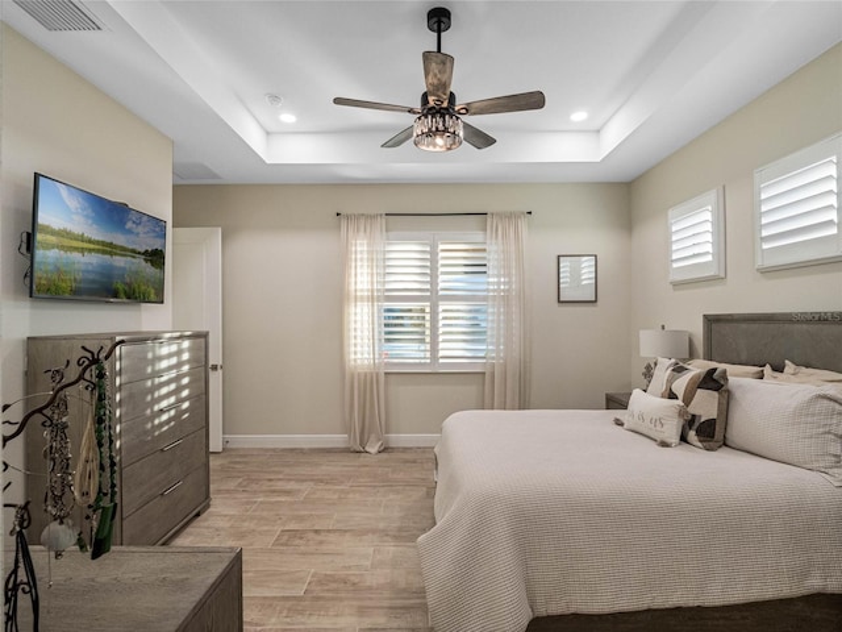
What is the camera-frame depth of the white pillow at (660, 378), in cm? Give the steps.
Opposite edges: (667, 358), (656, 396)
Real span parallel to the image plane ~ 24.6 cm
Span in pixels = sqrt((667 - 656)**2 + (396 - 358)**2) = 40 px
Focal length ~ 480 px
Depth = focal length * real span / span in pixels = 480 * 24.6 / 40 = 295.2 cm
